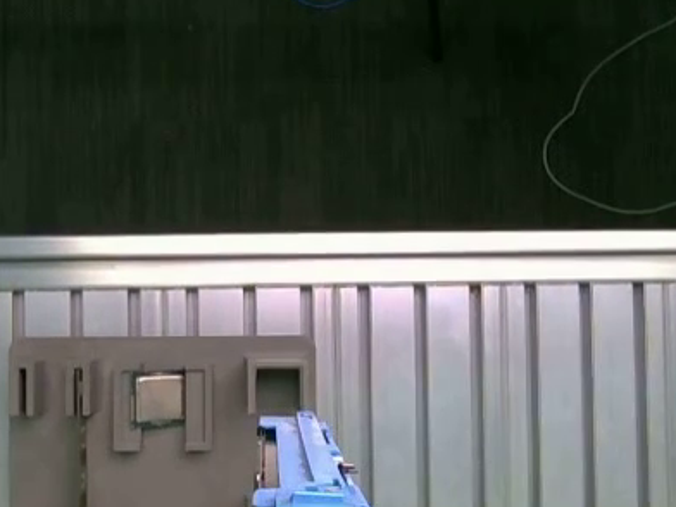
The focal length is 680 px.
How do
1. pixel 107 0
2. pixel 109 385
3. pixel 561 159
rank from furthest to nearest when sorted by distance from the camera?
pixel 561 159 > pixel 107 0 > pixel 109 385

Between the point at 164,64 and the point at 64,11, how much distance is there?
21.5cm

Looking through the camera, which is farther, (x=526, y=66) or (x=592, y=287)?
(x=526, y=66)

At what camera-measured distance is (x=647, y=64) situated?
141.9 centimetres

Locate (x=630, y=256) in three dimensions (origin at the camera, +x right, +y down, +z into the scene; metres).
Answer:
(0.208, 0.002, 0.509)

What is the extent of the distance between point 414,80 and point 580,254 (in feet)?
2.968

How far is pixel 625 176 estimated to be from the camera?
1394mm

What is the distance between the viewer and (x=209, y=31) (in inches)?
51.12

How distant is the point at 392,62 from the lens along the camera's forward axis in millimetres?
1341

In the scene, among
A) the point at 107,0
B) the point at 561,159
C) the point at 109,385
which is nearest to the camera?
the point at 109,385

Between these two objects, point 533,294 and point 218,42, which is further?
point 218,42

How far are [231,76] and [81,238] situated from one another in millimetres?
903

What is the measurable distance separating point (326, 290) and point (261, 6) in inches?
38.76

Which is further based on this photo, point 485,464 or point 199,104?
point 199,104

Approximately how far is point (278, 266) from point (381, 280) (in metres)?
0.073

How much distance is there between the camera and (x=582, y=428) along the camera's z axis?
495 millimetres

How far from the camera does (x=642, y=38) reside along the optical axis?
1.422 m

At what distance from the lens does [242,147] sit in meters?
1.290

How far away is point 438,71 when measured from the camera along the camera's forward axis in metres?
1.353

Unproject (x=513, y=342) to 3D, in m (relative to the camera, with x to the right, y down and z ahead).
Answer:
(0.123, 0.063, 0.493)

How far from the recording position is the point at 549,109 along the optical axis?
138.0cm

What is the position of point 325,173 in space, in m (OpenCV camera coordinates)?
(-0.027, -0.151, 1.307)

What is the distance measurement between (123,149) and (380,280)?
0.915m
